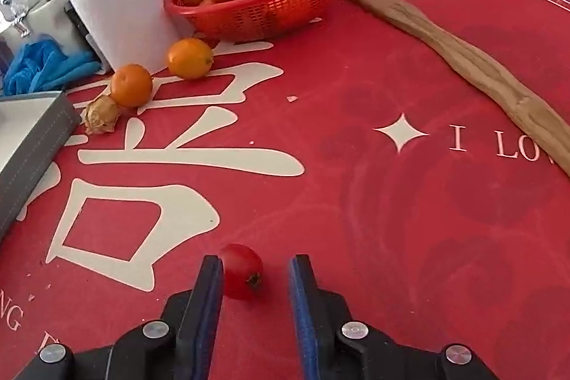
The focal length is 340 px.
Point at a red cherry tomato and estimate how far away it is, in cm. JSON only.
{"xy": [244, 269], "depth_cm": 13.2}
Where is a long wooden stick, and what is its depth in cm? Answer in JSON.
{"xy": [524, 107], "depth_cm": 14.4}
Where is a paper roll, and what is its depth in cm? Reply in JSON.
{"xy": [124, 16], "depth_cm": 24.6}
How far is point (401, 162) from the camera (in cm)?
16.0
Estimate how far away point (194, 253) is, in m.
0.164
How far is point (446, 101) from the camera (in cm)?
17.5
